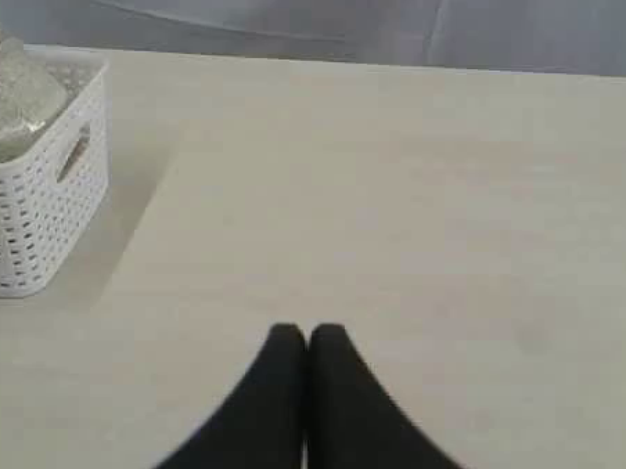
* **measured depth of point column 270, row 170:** 50.0 cm
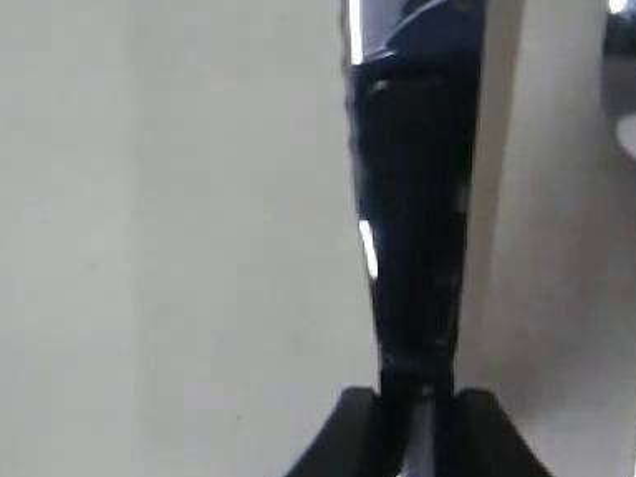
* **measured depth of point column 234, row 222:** 14.0 cm
